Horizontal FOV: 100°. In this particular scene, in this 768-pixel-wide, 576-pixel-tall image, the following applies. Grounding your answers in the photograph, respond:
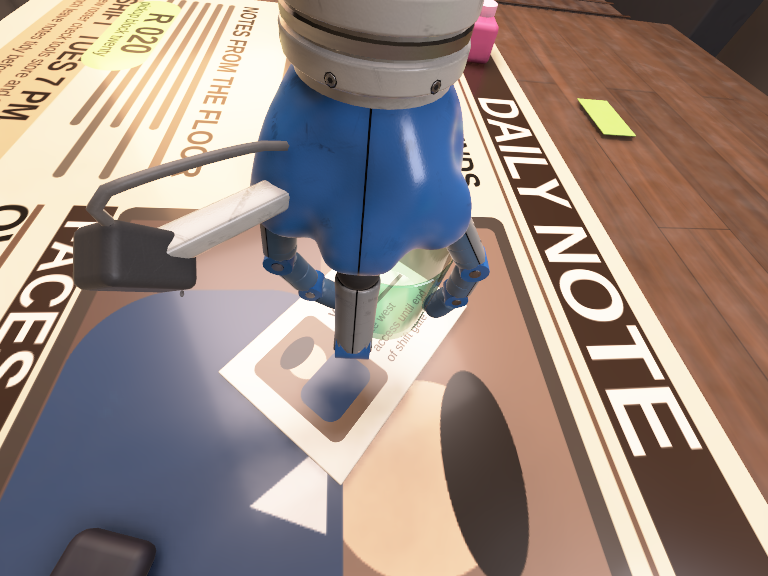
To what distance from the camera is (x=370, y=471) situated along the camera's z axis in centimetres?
27.0

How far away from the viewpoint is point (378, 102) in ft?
0.31

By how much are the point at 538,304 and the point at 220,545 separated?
1.239ft

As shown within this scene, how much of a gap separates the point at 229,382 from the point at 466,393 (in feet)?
0.73

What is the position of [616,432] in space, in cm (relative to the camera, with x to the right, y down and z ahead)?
(22.5, 14.0, 31.1)

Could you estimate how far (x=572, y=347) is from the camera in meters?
0.36

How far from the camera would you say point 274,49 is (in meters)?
0.66

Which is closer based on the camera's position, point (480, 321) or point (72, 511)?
point (72, 511)

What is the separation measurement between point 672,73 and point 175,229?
123.5 centimetres

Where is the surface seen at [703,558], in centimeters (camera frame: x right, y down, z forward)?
(26.1, 22.1, 26.3)

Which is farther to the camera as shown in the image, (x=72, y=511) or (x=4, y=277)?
(x=4, y=277)

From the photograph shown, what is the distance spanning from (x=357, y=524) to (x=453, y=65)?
11.67 inches

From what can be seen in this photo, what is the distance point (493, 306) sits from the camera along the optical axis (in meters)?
0.38

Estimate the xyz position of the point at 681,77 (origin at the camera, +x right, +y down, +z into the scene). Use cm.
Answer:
(77.3, -54.7, 83.5)

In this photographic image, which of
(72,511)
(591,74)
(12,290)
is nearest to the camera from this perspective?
(72,511)

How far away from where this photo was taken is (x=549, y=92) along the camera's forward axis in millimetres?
705

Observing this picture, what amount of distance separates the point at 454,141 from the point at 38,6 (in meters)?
1.03

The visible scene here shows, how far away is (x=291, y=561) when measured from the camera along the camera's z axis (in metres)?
0.23

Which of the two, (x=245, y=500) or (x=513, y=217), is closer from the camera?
(x=245, y=500)

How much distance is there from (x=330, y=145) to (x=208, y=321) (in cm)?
28.8

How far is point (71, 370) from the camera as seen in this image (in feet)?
0.94

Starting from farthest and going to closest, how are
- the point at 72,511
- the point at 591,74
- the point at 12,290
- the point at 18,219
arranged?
the point at 591,74
the point at 18,219
the point at 12,290
the point at 72,511

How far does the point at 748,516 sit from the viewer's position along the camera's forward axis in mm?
283
